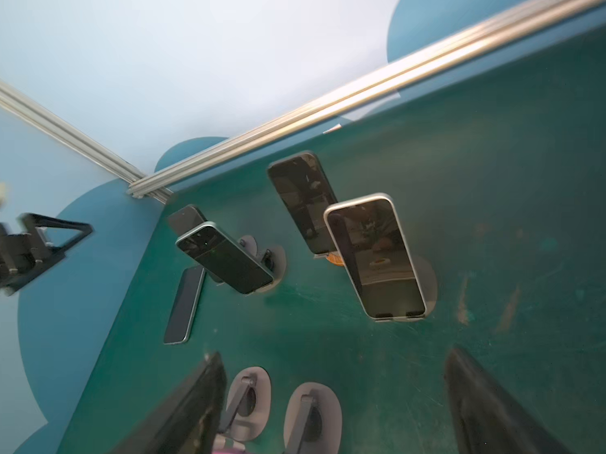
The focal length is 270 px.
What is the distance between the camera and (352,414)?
33.6cm

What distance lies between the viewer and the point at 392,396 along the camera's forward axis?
31.8 cm

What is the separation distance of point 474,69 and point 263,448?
63.7 centimetres

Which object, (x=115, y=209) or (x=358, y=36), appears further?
(x=115, y=209)

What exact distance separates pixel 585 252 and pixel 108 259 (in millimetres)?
949

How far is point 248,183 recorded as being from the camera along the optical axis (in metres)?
0.690

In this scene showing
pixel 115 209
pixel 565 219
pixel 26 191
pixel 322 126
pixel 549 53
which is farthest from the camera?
pixel 115 209

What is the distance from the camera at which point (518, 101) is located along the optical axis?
1.236ft

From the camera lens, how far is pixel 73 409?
2.186ft

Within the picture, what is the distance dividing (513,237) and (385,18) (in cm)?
36.5

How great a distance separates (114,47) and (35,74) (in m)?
0.230

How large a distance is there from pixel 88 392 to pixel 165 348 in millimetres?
228

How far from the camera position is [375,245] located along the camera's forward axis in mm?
273

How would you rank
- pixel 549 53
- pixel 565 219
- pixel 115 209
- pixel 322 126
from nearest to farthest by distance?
pixel 565 219 → pixel 549 53 → pixel 322 126 → pixel 115 209

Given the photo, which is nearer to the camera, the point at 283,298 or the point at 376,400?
the point at 376,400

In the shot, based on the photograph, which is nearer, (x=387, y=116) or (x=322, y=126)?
(x=387, y=116)

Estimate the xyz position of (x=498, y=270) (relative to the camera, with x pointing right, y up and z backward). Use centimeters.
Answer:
(23.2, -4.7, -30.5)

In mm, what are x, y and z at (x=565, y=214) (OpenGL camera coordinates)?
(304, 13, -288)

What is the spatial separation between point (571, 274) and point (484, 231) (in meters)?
0.093

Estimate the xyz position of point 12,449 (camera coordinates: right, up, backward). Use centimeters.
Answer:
(-53.5, -38.6, -60.4)

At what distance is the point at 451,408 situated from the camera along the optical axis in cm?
8.2

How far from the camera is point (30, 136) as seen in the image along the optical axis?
697 millimetres

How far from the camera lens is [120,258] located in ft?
2.608
